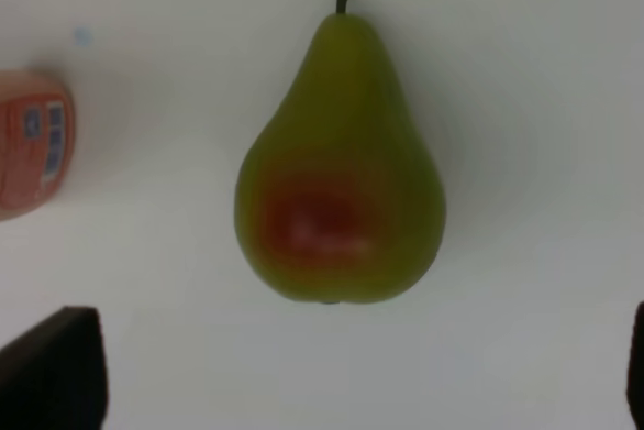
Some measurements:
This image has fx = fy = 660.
The straight-line distance between the gripper tips and the pear at [339, 178] is 8 centimeters.
To bring the tool in line with the pink bottle at [32, 144], nudge it left.
In the pointing direction, the distance still to close between the jaws and the pink bottle at [32, 144] is 13 centimeters.
